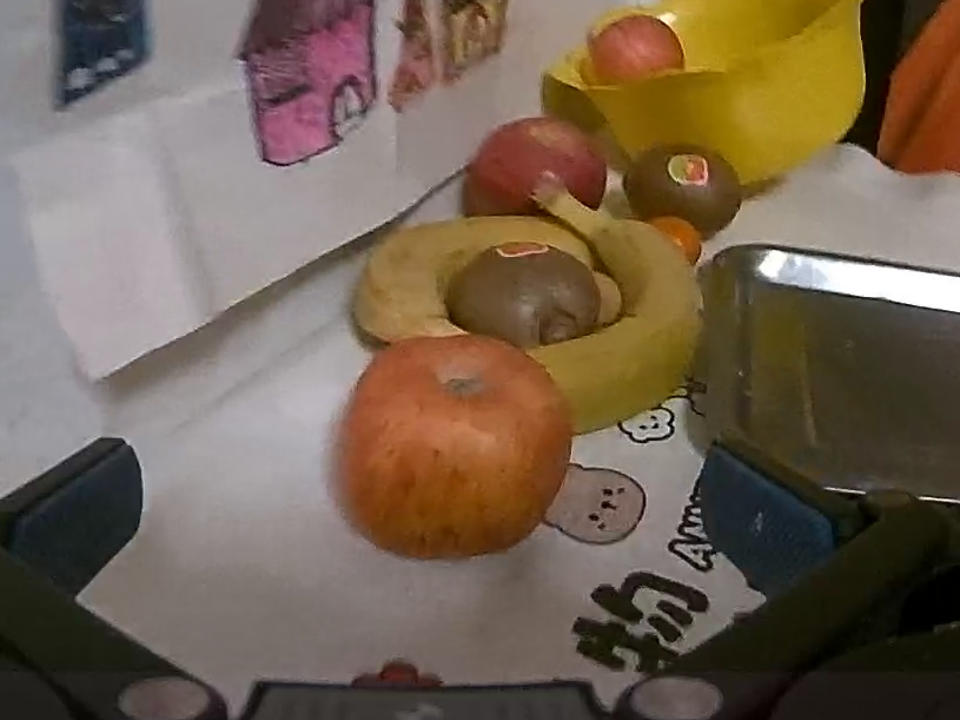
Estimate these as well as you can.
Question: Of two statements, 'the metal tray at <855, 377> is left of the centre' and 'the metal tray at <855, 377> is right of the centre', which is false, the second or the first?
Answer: the first

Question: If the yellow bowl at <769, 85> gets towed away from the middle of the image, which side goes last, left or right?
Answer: left

